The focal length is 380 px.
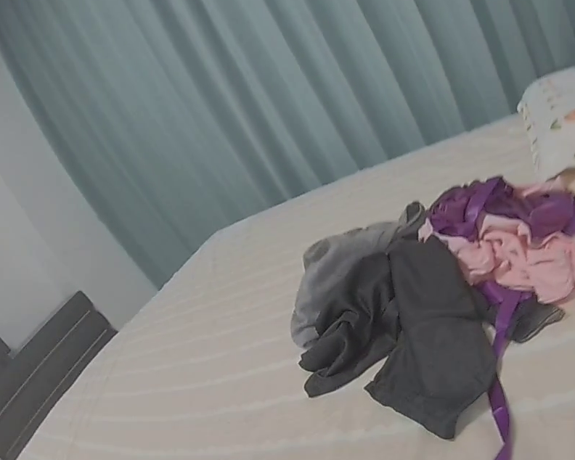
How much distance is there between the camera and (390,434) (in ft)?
1.187

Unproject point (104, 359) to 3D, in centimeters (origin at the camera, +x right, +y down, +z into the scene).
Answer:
(-66.8, 42.7, 129.2)

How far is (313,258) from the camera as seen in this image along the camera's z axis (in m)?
0.639

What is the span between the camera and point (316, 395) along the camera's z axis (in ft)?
1.607

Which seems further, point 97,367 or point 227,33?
point 227,33

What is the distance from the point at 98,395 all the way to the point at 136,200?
1843 mm

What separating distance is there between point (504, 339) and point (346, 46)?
151.1 centimetres

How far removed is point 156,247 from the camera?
287.0 cm

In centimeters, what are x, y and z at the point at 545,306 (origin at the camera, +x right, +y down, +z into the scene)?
(29.5, 8.6, 35.9)

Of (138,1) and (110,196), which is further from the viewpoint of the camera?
(110,196)

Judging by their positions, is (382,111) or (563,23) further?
(382,111)

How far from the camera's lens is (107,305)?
2.872 metres

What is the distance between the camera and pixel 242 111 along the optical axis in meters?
1.945

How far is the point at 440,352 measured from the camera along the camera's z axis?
1.250 ft

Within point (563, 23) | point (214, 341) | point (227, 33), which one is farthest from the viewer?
point (227, 33)

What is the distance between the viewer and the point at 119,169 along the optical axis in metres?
2.598

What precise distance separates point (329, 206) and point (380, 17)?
0.847 m

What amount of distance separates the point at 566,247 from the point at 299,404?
16.58 inches

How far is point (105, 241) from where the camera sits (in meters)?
2.976

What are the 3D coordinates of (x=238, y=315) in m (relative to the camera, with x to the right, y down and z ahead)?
(-0.119, 0.197, 0.892)

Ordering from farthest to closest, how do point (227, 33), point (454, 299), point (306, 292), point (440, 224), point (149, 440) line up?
1. point (227, 33)
2. point (149, 440)
3. point (306, 292)
4. point (440, 224)
5. point (454, 299)

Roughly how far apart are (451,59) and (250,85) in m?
0.954

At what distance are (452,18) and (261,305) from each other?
4.261 ft
